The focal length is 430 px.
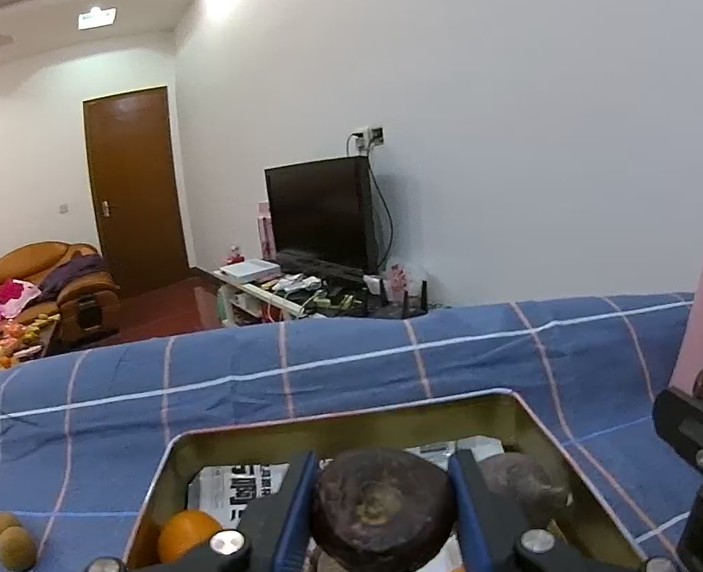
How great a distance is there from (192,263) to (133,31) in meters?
2.696

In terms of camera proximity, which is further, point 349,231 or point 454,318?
point 349,231

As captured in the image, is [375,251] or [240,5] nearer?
[375,251]

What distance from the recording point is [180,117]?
382.9cm

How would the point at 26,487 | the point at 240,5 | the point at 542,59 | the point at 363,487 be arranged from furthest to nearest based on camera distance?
the point at 240,5
the point at 542,59
the point at 26,487
the point at 363,487

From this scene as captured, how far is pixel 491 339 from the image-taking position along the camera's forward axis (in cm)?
28.7

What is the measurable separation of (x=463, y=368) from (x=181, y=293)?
13.059ft

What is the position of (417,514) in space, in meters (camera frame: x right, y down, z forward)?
(0.015, 0.053, 0.088)

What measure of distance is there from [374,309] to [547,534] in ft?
4.380

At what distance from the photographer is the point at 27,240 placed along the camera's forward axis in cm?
319.0

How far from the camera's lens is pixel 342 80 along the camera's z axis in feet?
5.630

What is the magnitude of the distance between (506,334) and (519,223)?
3.253ft

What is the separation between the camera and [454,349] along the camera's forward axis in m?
0.283

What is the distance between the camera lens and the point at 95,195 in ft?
11.769

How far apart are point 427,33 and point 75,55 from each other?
153.19 inches

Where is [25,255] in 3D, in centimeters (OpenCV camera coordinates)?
(-289.3, -40.6, 296.0)

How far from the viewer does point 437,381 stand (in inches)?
10.67

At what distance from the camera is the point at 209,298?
3590 millimetres

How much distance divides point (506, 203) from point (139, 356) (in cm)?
114.0

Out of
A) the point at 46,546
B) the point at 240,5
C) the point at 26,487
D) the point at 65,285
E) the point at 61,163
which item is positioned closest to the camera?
the point at 46,546

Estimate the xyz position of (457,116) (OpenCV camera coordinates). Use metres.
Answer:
(0.331, -0.561, 1.277)

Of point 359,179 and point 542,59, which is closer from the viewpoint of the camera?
point 542,59

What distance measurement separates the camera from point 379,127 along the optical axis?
1.591 metres
